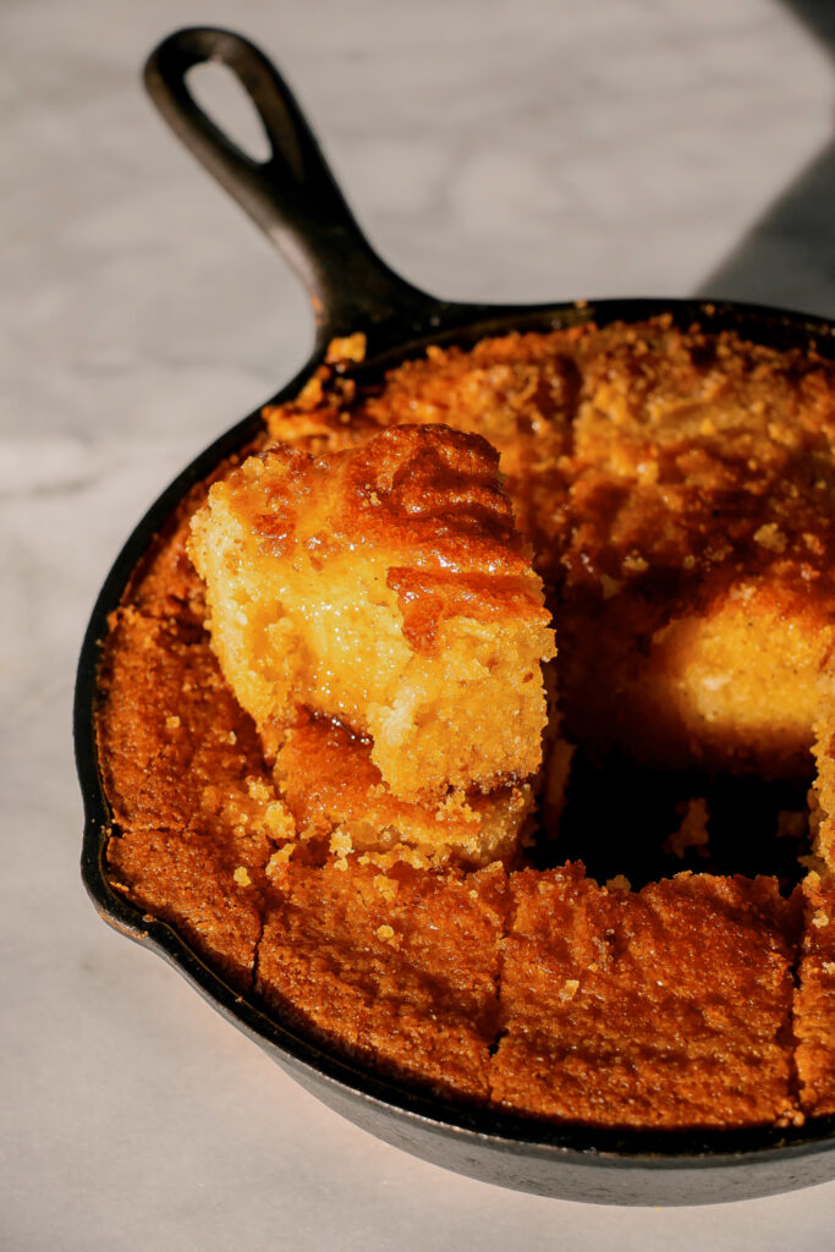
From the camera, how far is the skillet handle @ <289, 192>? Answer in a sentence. From the viewpoint of this photo, the skillet handle @ <289, 192> is 50 centimetres away.
